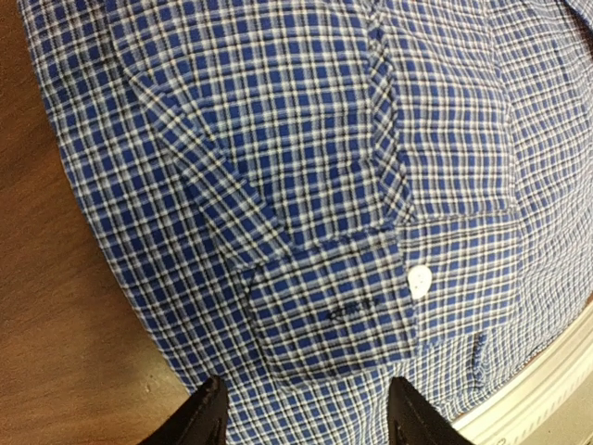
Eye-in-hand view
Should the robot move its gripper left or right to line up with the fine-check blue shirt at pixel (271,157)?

left

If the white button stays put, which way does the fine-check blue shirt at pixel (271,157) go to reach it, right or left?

right

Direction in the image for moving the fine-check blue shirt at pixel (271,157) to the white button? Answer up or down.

down

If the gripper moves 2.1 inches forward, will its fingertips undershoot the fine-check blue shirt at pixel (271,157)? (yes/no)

no

